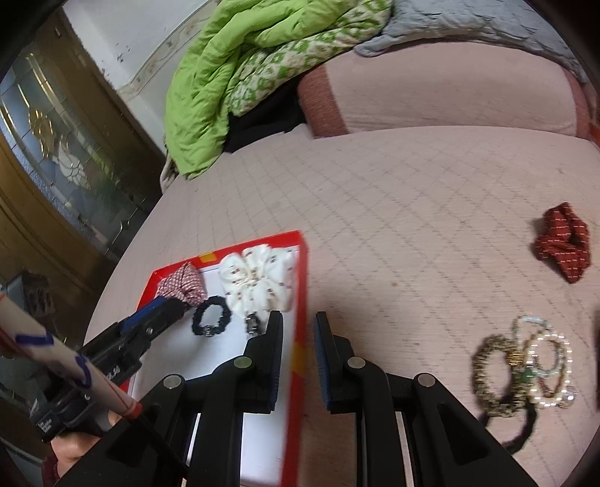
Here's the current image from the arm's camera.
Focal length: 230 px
- Determine whether pixel (x=161, y=257) is positioned at a distance of less than 26 cm from the camera. Return a boolean.
- false
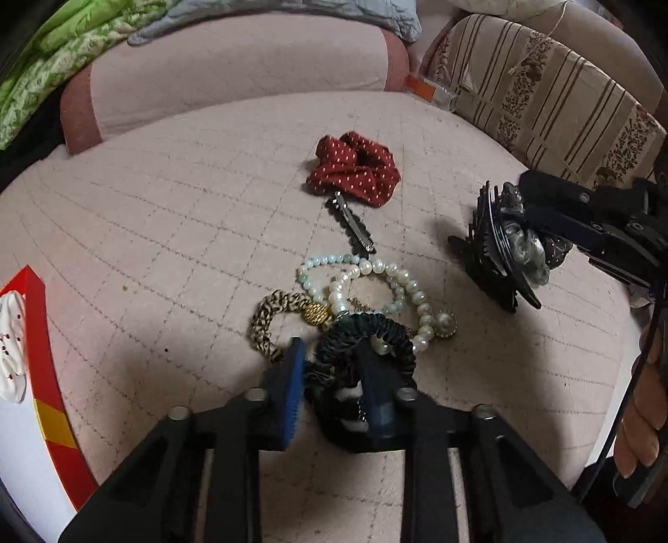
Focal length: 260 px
- Determine whether pixel (x=279, y=100) is positioned at a distance of less than 73 cm from the camera. Return a boolean.
- true
